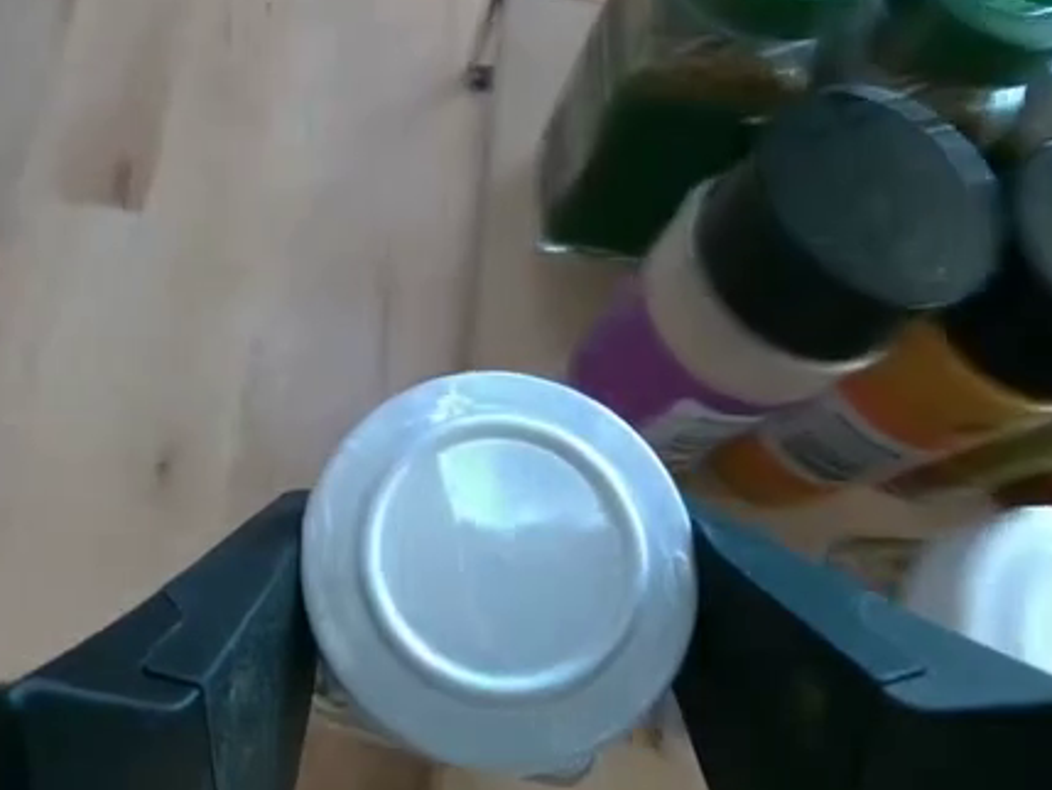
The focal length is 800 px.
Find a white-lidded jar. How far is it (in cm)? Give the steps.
Location: (496, 560)
Opposite edges: (468, 766), (528, 376)
Apparent size = √((528 - 468)² + (766 - 376)²) = 395 px
Real size ≈ 4.2 cm
Distance = focal length · real size / apparent size = 800 · 4.2 / 395 = 8.5 cm
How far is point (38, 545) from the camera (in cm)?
23.8
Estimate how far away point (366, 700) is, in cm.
7.7
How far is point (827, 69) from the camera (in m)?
0.174
